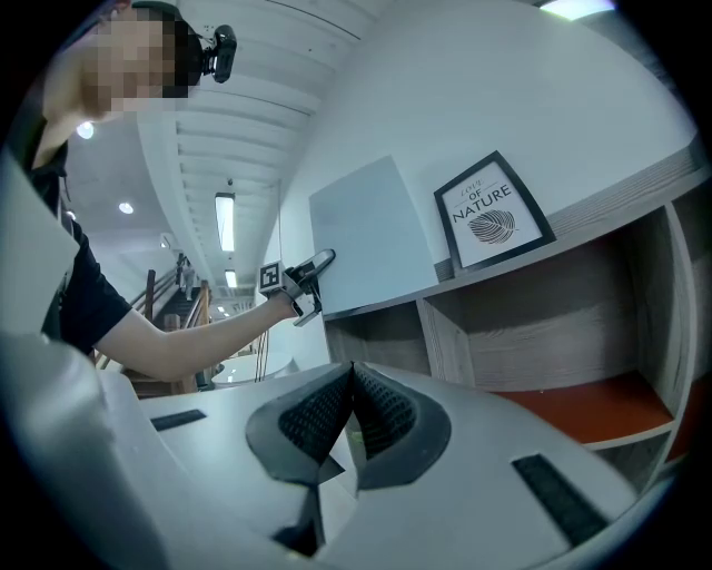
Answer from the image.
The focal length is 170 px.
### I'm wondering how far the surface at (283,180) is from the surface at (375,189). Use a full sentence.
From the surface at (375,189) to the surface at (283,180) it is 165.1 centimeters.

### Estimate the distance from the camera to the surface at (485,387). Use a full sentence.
Seen from the camera, the surface at (485,387) lies at a depth of 23.9 centimeters.

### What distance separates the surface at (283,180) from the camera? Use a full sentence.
From the viewpoint of this photo, the surface at (283,180) is 151.0 centimeters away.

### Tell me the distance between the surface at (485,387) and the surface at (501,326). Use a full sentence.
The real-world distance between the surface at (485,387) and the surface at (501,326) is approximately 12.2 centimeters.

